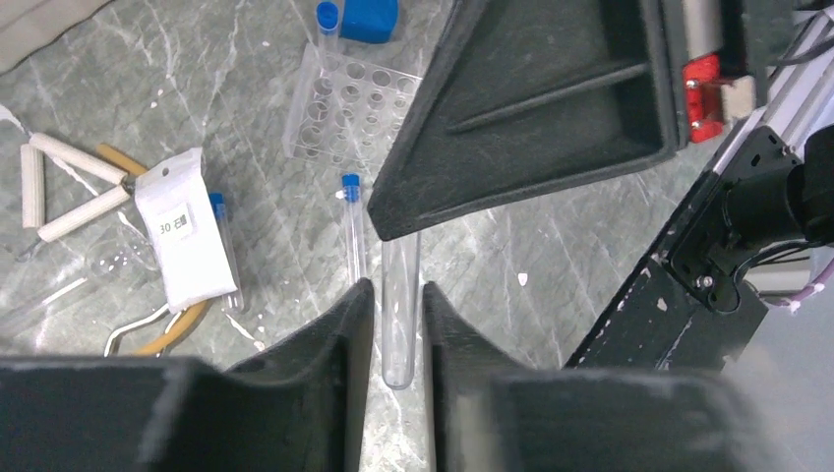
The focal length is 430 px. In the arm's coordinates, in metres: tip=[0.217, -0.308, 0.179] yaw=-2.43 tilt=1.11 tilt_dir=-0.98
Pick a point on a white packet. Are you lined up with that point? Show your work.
White packet: pixel (172, 196)
Where the gripper would land if lowered straight down: (350, 307)
Gap right in the image ~ -0.119 m
Gap up in the image ~ 0.066 m
Image right, in the arm's axes = (cos(yaw), sin(yaw)) = (cos(-2.43), sin(-2.43)) = (-0.757, -0.653)
Image up, in the arm's axes = (-sin(yaw), cos(yaw)) = (0.653, -0.757)
Move = gap right * image right + gap up * image up = -0.119 * (-0.757, -0.653) + 0.066 * (0.653, -0.757) = (0.133, 0.028) m
Target = tip + move = (0.217, -0.308) + (0.133, 0.028) = (0.350, -0.280) m
Length of the move = sqrt(0.133**2 + 0.028**2) = 0.136 m
Lined up (within 0.02 m)? 0.136 >= 0.02, so no
